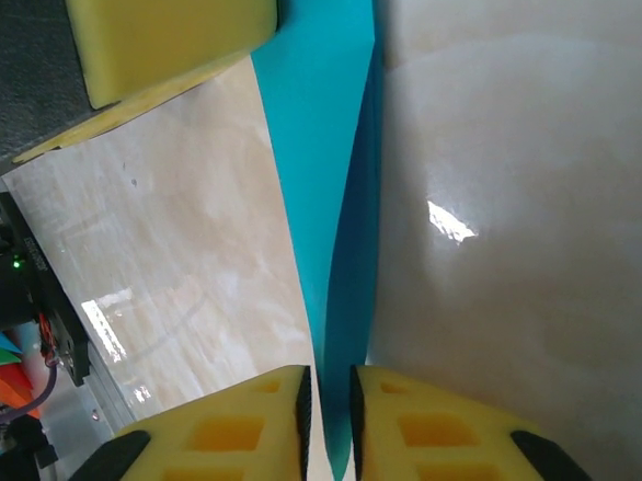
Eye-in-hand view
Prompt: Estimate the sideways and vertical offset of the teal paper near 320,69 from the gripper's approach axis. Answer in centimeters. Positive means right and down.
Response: -0.2, -6.3

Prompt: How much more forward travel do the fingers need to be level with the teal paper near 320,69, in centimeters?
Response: 2.0

